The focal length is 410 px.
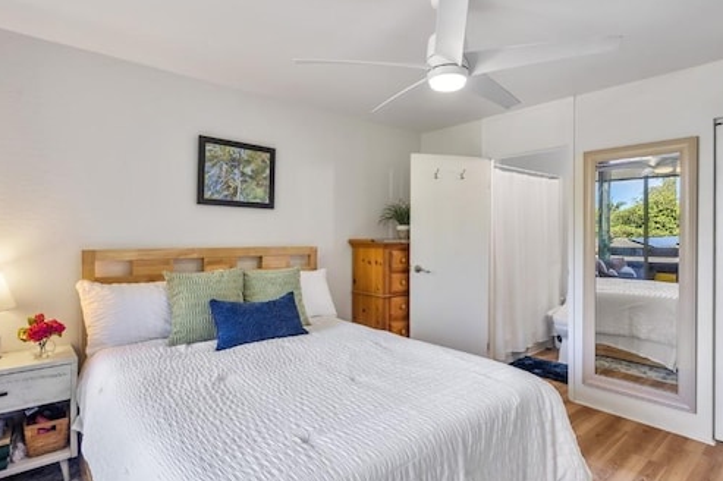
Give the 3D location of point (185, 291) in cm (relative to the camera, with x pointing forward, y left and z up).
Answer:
(254, 106, -31)

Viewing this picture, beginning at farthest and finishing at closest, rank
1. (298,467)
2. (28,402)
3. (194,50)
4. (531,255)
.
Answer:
(531,255) → (194,50) → (28,402) → (298,467)

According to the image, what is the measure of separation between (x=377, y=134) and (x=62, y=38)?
250 centimetres

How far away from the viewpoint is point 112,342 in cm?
233

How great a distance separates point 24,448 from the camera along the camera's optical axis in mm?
2184

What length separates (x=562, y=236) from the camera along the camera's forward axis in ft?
14.9

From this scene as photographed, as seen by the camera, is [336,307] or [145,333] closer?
[145,333]

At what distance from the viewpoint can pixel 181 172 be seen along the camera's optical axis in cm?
296

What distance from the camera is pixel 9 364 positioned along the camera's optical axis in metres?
2.12

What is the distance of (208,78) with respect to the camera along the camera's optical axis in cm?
300

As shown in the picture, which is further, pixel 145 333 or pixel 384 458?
pixel 145 333

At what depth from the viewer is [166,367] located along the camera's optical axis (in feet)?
6.53

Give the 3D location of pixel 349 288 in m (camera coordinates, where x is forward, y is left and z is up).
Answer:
(3.91, 0.10, -0.45)

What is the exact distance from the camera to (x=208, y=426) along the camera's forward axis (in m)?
1.40

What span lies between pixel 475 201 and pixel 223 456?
2.98 m

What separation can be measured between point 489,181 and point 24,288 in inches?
134

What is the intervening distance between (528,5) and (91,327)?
283cm

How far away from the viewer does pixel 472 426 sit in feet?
4.68

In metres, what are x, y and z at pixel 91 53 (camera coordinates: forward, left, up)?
(2.62, 1.66, 1.16)

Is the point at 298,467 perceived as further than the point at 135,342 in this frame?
No

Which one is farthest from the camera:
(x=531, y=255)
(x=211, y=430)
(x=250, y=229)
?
(x=531, y=255)

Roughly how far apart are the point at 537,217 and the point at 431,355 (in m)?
2.89

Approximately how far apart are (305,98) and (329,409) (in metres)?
2.59
